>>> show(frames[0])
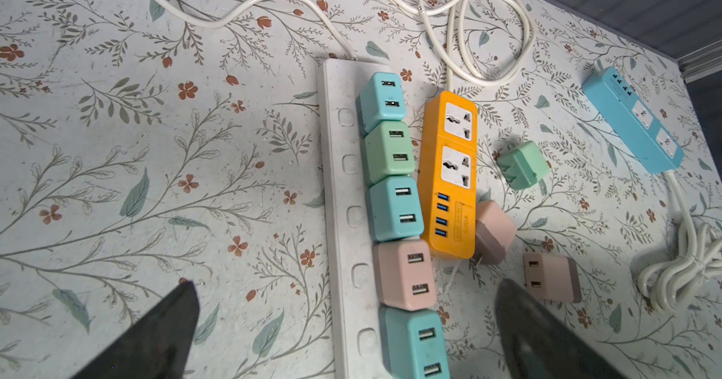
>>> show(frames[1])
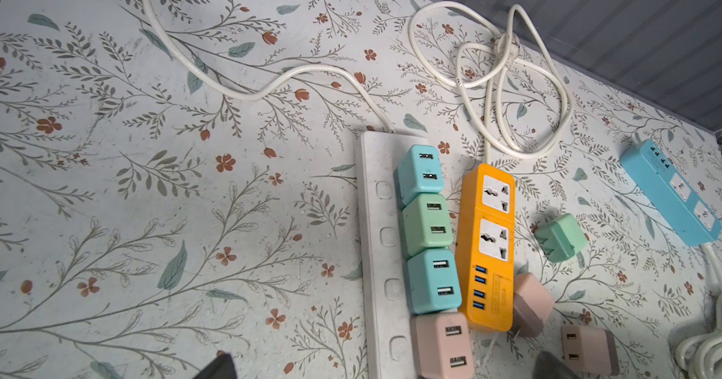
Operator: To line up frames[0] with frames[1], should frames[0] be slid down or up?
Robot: Down
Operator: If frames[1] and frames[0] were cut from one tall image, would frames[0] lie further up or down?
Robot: Down
